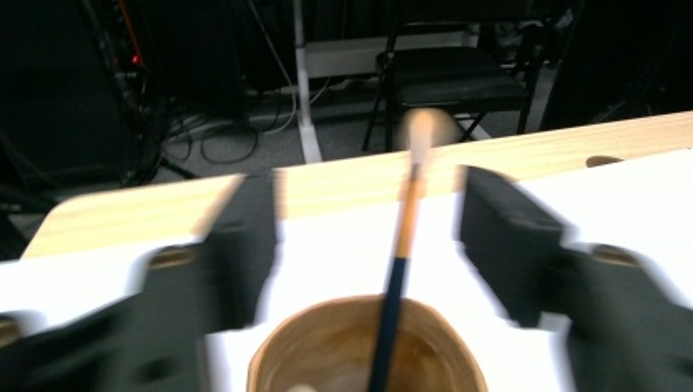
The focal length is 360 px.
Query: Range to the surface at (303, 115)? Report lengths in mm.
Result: ~1602 mm.
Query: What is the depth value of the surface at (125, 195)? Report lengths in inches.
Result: ~12.4 in.
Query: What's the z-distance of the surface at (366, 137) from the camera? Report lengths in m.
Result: ~1.387 m.
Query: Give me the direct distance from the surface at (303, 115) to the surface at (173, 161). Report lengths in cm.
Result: ~57.7 cm.
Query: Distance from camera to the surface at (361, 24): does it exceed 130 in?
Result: No.
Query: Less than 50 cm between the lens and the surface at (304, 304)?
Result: Yes.
